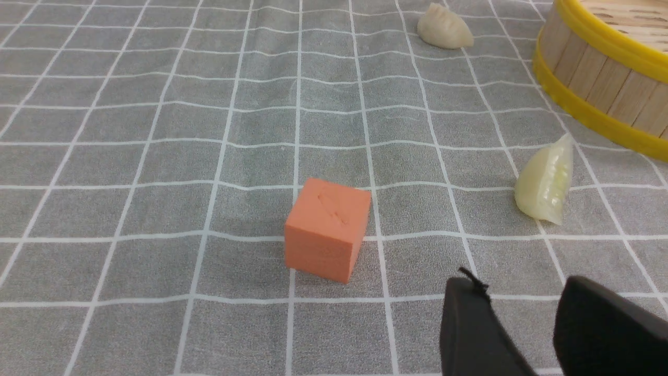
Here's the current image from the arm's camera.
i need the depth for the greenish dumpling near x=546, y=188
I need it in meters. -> 0.275 metres.
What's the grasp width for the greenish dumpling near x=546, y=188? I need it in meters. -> 0.029 metres.
